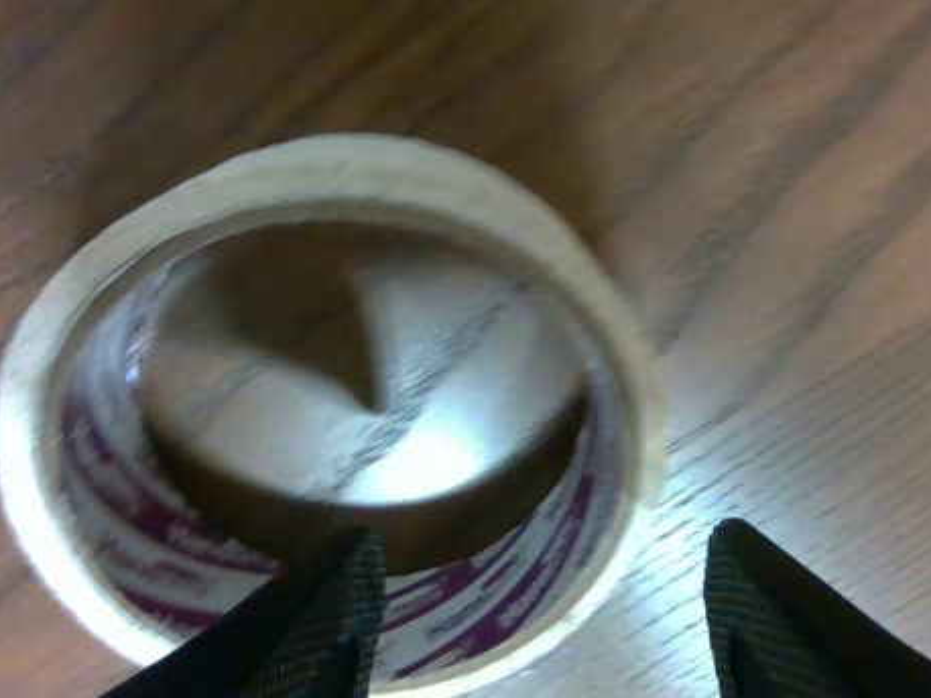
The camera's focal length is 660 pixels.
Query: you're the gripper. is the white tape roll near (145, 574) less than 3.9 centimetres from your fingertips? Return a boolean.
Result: False
